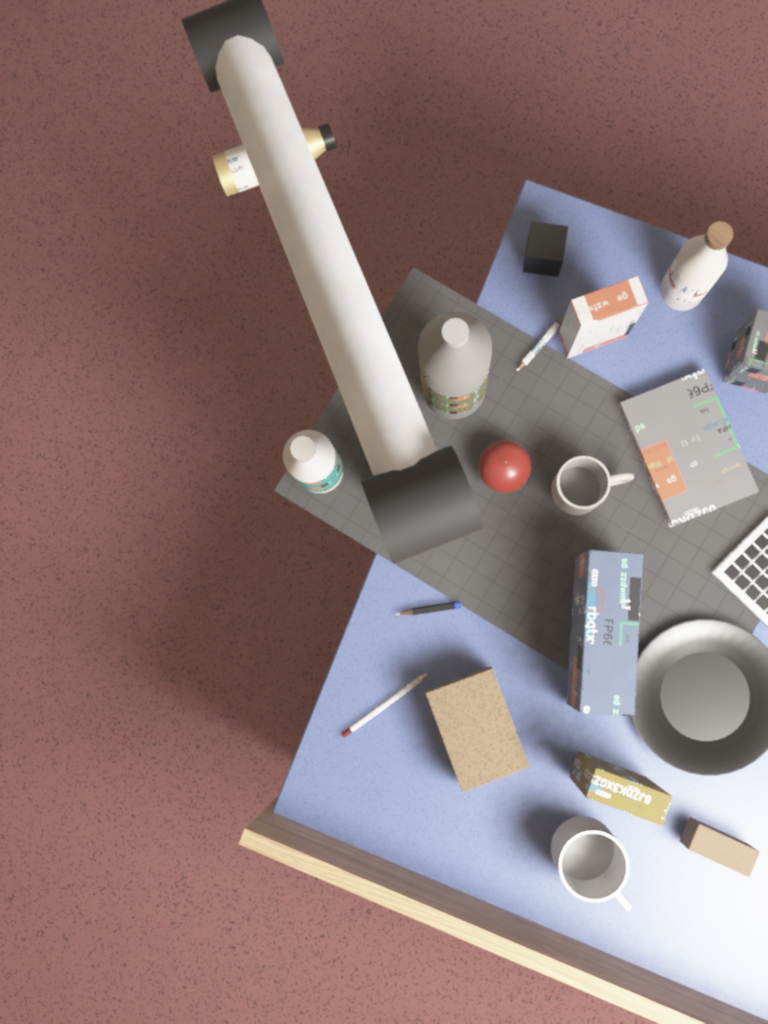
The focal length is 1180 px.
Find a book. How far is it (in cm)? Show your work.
Pixel: (688, 447)
Edges: (662, 386), (714, 509)
Size in the image = sqrt((714 - 662)^2 + (509 - 386)^2) = 134 px
Real size: about 17.8 cm
Distance from the camera = focal length * real size / size in the image = 1180 * 17.8 / 134 = 156.7 cm
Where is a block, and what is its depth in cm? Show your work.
Pixel: (545, 249)
Edges: (541, 274), (549, 223)
Size in the image = sqrt((549 - 541)^2 + (274 - 223)^2) = 52 px
Real size: about 7.3 cm
Distance from the camera = focal length * real size / size in the image = 1180 * 7.3 / 52 = 165.7 cm
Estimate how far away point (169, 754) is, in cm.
220.2
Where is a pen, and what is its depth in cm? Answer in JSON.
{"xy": [383, 705], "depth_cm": 158.7}
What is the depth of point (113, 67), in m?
2.341
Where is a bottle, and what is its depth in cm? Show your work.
Pixel: (696, 268)
Edges: (680, 251), (716, 278)
Size in the image = sqrt((716 - 680)^2 + (278 - 251)^2) = 45 px
Real size: about 5.6 cm
Distance from the camera = focal length * real size / size in the image = 1180 * 5.6 / 45 = 146.8 cm
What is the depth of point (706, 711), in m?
1.565
